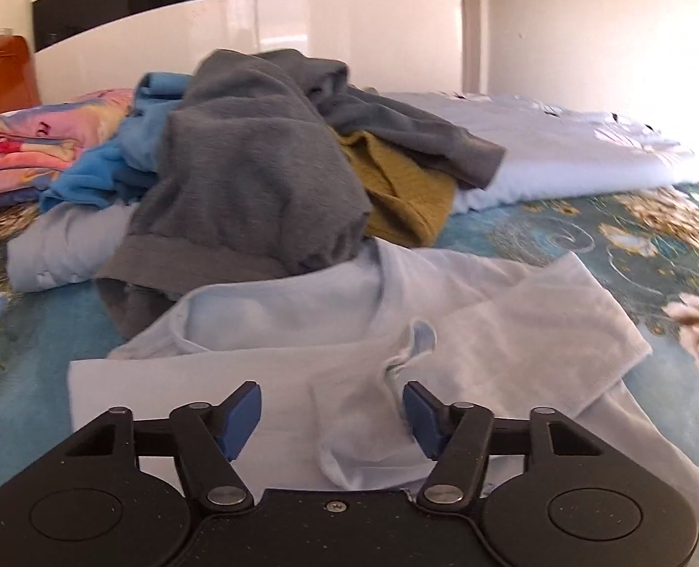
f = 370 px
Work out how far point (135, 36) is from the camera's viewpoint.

About 113.1 cm

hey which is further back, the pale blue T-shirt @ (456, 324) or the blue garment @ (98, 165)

The blue garment

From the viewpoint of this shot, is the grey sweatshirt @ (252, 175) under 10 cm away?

No

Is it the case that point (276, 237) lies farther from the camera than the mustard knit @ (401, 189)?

No

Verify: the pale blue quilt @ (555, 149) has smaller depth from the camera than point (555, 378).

No

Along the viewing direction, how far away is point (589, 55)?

About 179.1 cm

